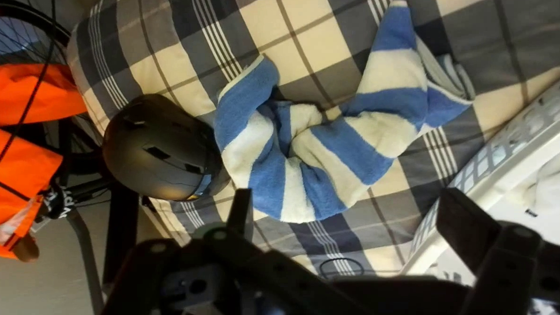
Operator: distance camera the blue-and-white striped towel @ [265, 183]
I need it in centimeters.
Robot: 62.1 cm
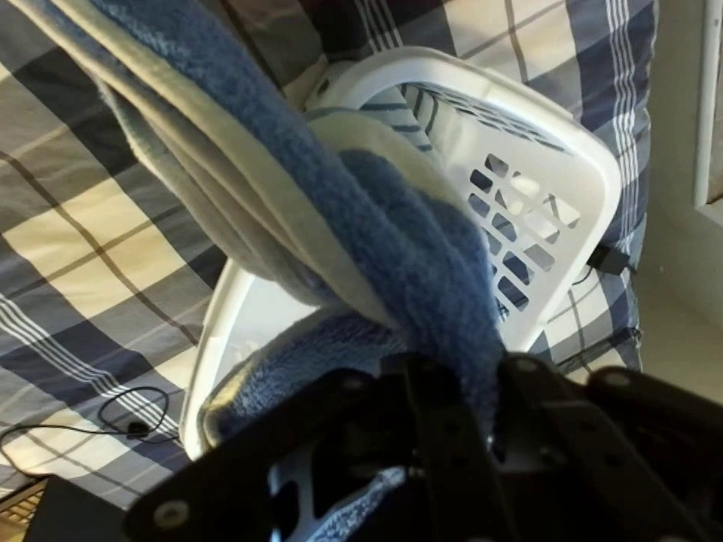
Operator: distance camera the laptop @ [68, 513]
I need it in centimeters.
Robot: 100.5 cm
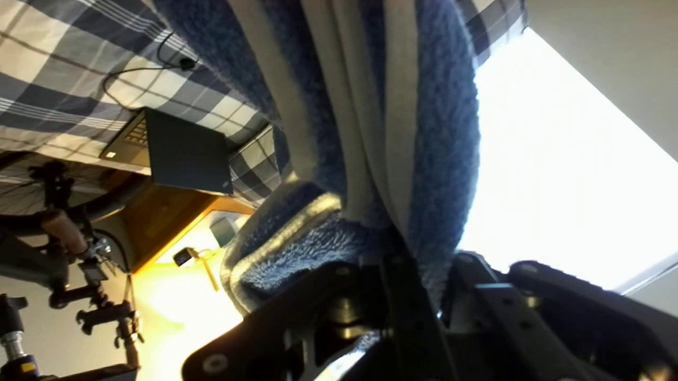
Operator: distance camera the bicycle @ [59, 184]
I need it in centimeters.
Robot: 122.7 cm
